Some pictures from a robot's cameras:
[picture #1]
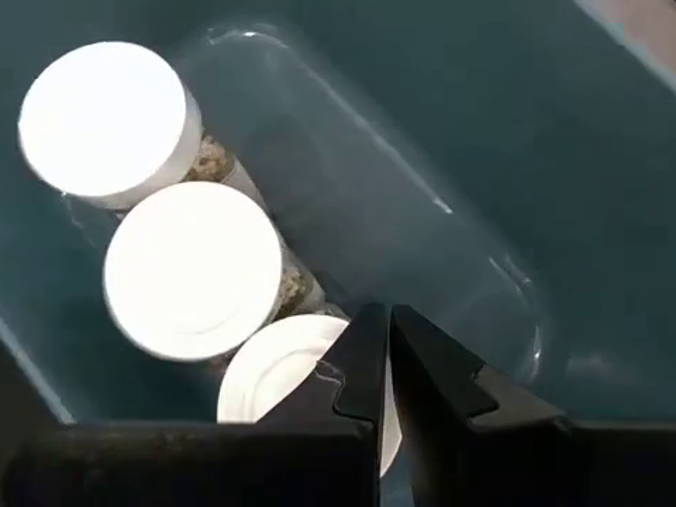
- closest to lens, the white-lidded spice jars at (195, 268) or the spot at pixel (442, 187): The white-lidded spice jars at (195, 268).
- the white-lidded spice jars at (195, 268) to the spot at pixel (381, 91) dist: 13.8 cm.
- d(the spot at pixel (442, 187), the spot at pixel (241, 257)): 13.2 cm.
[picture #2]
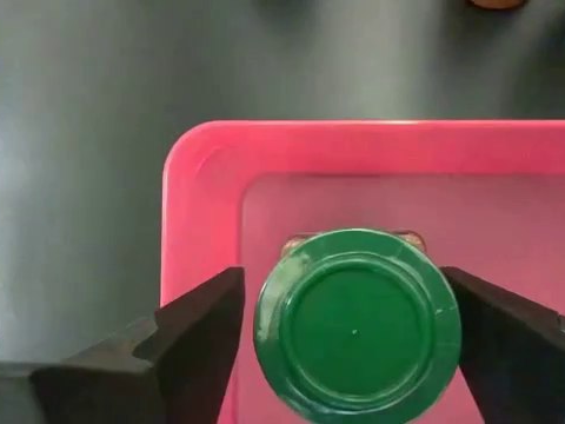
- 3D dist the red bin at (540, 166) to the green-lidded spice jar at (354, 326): 13.9 cm.
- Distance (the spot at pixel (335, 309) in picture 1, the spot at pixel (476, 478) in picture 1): 15.6 cm.
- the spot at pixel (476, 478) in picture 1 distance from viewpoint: 5.5 cm.
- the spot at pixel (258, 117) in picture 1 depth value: 23.3 cm.
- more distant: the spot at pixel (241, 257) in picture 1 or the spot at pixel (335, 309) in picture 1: The spot at pixel (335, 309) in picture 1.
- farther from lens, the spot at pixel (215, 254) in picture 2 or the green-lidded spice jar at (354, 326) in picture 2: The spot at pixel (215, 254) in picture 2.
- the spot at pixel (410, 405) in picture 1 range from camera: 8.4 cm.
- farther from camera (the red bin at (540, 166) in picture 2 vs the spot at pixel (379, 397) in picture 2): The red bin at (540, 166) in picture 2.
